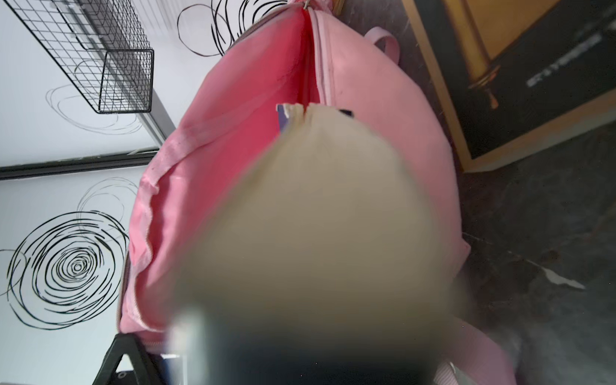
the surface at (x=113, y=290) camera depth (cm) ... 74.9
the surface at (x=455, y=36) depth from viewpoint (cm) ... 13.4
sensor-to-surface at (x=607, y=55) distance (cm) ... 7.9
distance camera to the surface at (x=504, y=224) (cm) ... 13.7
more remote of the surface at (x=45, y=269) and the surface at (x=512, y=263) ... surface at (x=45, y=269)
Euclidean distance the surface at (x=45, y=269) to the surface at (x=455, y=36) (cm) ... 108.6
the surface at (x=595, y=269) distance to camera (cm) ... 10.1
